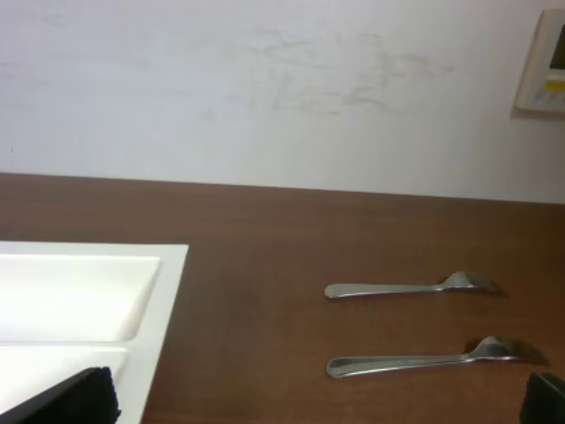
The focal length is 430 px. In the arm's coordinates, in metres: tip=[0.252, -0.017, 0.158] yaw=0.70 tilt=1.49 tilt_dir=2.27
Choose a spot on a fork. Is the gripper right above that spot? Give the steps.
Fork: at (498, 348)
Going straight down, the gripper lands: below the image
Error right in the image ~ 0.169 m
Error up in the image ~ 0.204 m
Image right, in the arm's axes = (cos(yaw), sin(yaw)) = (cos(0.70), sin(0.70)) = (0.765, 0.644)
Image up, in the arm's axes = (-sin(yaw), cos(yaw)) = (-0.644, 0.765)
Move = error right * image right + error up * image up = 0.169 * (0.765, 0.644) + 0.204 * (-0.644, 0.765) = (-0.002, 0.265) m
Goal = tip + move = (0.252, -0.017) + (-0.002, 0.265) = (0.250, 0.248) m
Length of the move = sqrt((-0.002)**2 + 0.265**2) = 0.265 m
Lined up (within 0.02 m)? 0.265 >= 0.02, so no
